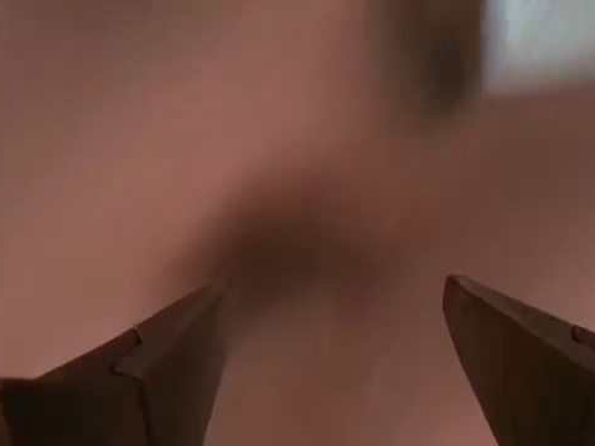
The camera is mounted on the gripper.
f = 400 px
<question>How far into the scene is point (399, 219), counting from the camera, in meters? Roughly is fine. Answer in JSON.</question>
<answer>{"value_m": 0.18}</answer>
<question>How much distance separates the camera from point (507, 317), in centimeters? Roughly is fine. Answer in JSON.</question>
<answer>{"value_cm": 8}</answer>
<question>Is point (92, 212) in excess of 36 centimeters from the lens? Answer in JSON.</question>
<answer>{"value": false}</answer>
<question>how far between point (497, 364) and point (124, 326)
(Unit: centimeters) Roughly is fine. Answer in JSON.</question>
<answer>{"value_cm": 14}</answer>
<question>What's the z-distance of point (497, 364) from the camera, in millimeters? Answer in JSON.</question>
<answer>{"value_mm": 82}</answer>
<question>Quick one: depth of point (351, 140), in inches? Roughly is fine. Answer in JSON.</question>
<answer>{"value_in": 7}</answer>
